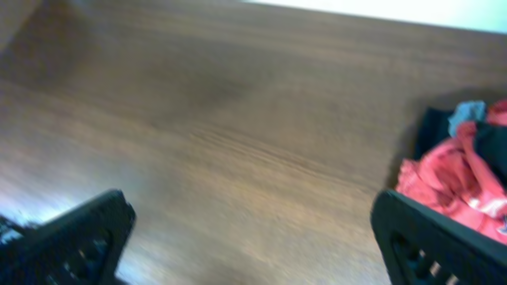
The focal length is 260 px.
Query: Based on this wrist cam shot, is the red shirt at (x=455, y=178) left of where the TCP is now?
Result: no
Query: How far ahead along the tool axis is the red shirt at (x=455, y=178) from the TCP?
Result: The red shirt at (x=455, y=178) is 252 mm ahead.
